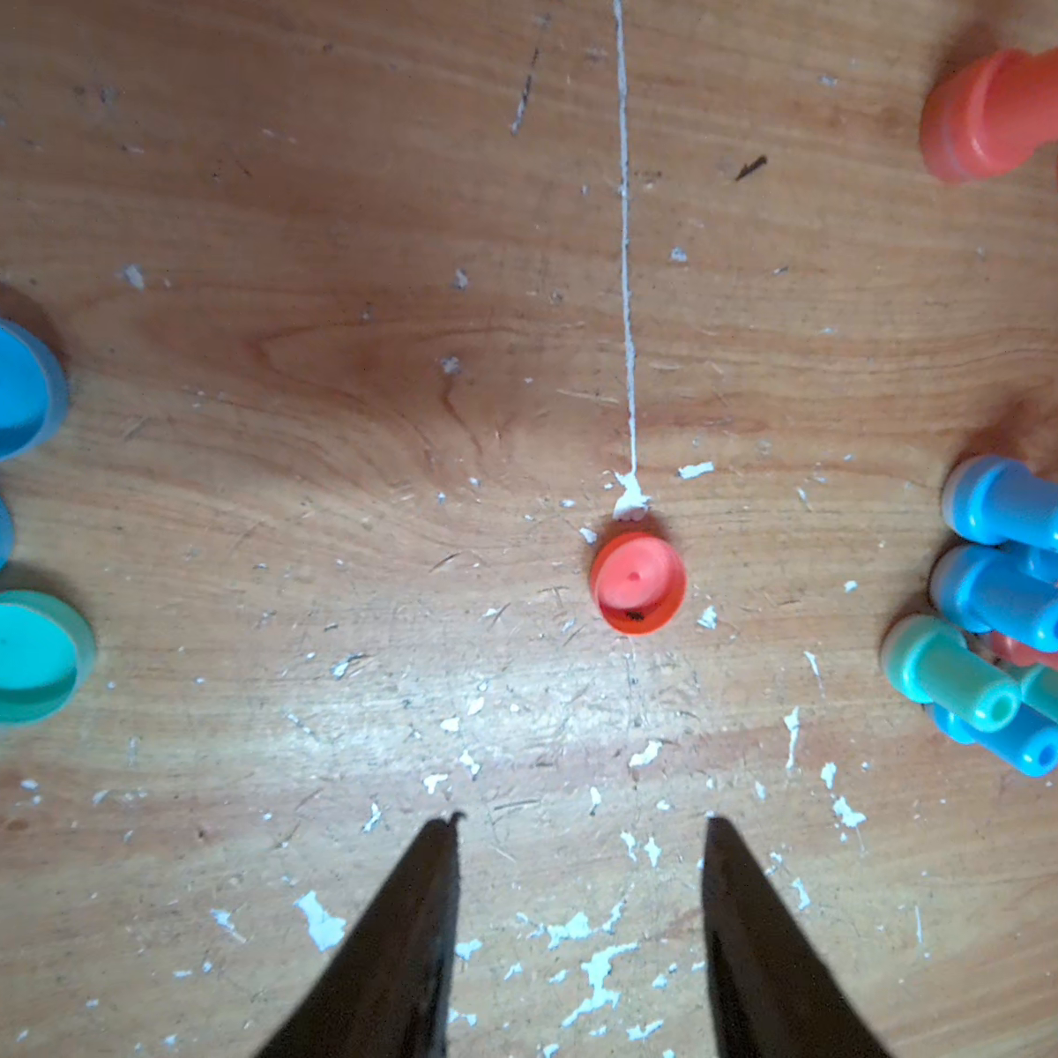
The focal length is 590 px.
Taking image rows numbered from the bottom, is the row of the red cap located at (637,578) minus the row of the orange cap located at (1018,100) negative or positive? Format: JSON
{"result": "negative"}
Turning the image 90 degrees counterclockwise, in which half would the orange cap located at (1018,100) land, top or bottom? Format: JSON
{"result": "top"}
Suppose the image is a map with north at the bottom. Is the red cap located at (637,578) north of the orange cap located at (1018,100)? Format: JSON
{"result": "yes"}
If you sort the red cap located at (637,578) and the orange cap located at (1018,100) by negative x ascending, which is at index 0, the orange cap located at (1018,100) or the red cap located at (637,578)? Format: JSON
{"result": "the orange cap"}
